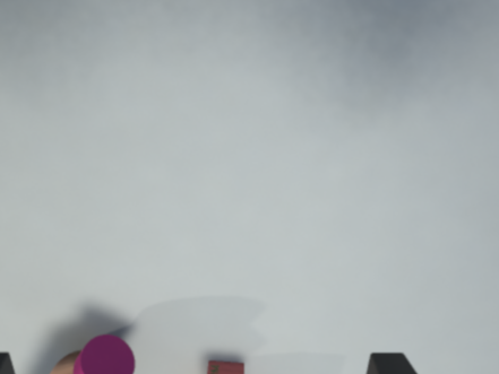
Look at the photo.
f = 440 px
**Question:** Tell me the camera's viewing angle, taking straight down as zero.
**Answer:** 37°

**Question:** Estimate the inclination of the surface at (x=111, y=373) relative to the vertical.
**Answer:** 0°

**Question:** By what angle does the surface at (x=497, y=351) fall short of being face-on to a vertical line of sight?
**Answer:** 0°

